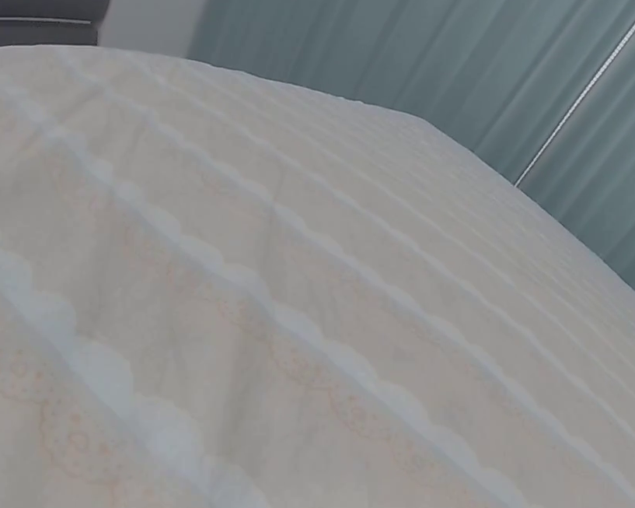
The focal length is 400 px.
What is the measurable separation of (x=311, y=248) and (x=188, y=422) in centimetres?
13.3

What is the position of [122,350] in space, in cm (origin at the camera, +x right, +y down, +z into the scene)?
(-6.4, 2.8, 12.4)

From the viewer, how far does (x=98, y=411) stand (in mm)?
103

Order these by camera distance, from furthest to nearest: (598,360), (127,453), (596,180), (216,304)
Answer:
(596,180), (598,360), (216,304), (127,453)

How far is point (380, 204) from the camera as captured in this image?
0.338m

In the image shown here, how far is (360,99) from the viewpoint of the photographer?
64.64 inches

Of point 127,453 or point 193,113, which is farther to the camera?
point 193,113

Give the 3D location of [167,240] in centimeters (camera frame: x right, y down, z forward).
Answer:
(-6.7, -0.8, 18.2)

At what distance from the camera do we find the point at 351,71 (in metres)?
1.643

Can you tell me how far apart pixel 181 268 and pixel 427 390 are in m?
0.120

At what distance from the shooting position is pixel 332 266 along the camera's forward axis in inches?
8.79

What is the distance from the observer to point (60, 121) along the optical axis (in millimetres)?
238

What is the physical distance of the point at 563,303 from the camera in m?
0.379

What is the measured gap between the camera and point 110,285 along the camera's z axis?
14.6cm

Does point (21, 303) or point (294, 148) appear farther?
point (294, 148)

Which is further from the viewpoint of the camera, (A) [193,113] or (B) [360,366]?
(A) [193,113]

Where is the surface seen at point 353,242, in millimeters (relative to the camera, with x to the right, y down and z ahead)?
(22, -8, 258)

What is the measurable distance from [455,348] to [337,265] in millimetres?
80

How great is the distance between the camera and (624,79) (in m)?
1.087

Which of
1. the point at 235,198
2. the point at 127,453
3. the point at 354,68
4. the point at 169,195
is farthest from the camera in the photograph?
the point at 354,68

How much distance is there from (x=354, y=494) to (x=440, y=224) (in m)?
0.302

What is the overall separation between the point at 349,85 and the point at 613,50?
3.213 ft

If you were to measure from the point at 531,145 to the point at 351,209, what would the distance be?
127.3 cm
